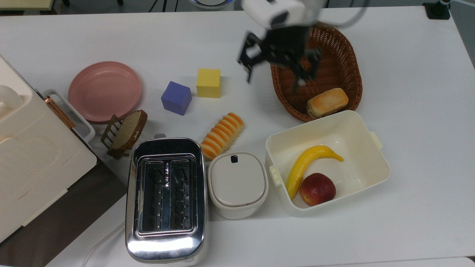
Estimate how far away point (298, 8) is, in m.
0.489
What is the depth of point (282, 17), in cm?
49.3
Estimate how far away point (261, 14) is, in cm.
48.1
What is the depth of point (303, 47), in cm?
57.4
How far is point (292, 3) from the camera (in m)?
0.481
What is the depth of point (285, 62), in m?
0.610
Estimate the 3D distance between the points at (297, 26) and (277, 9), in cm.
6.6
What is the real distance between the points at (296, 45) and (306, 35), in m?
0.021
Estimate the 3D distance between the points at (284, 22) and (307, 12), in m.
0.038
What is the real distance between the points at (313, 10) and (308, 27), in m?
0.037
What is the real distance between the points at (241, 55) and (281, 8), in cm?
15.2
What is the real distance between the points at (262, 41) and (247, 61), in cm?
5.5
